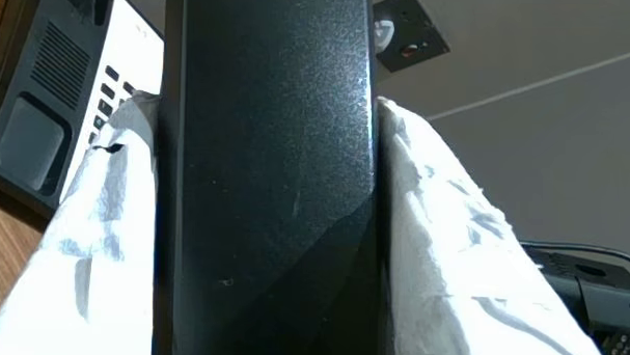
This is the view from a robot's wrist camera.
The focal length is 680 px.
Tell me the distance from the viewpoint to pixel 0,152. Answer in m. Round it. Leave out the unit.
0.41
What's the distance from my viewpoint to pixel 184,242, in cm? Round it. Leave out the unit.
10
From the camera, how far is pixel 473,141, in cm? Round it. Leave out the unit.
109
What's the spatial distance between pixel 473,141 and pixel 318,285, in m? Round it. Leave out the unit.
1.02
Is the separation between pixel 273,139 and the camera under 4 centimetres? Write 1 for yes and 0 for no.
0
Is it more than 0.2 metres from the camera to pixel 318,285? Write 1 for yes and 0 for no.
0
